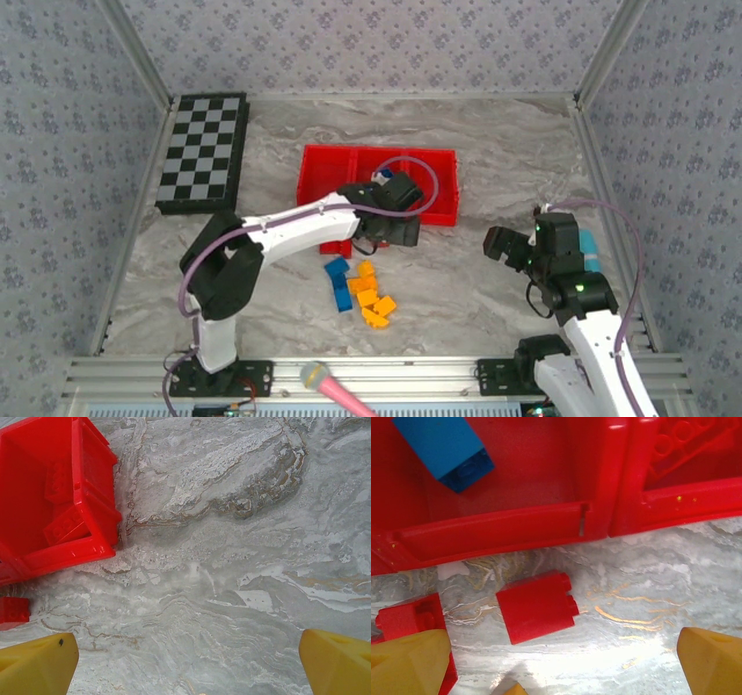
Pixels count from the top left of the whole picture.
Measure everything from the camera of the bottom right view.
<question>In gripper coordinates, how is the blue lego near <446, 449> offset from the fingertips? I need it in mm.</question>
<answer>left: 62, then up: 72, then forward: 63</answer>
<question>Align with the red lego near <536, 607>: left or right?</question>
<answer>left</answer>
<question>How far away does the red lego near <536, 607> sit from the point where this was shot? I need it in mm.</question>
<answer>134</answer>
